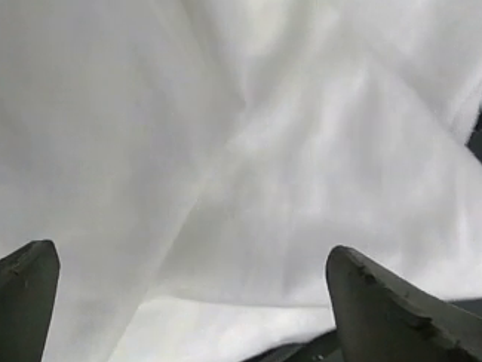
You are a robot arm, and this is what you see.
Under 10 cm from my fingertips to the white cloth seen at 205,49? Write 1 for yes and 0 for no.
1
